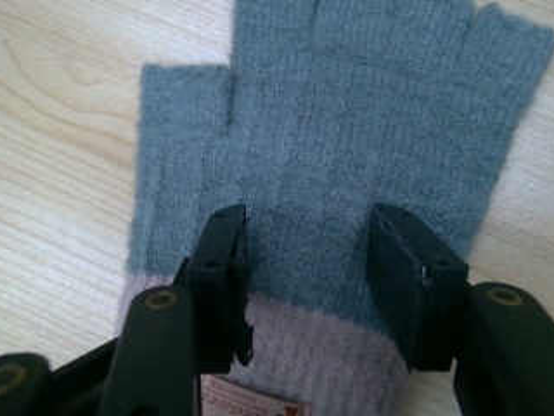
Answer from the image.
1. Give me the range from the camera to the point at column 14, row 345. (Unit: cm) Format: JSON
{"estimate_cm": 12.6}
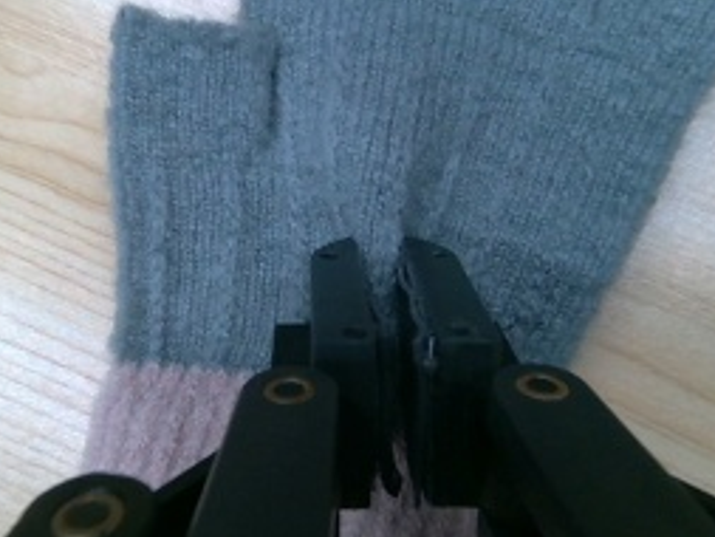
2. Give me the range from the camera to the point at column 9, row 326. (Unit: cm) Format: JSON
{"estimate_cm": 12.9}
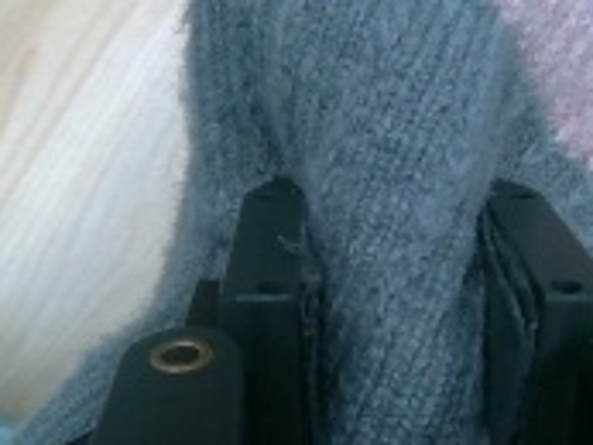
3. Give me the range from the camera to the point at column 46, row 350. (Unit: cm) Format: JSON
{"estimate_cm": 24.8}
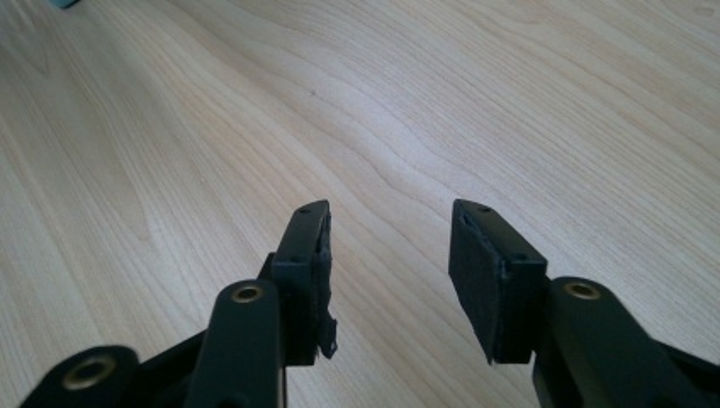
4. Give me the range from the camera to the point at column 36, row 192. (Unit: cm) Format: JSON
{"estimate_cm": 19.5}
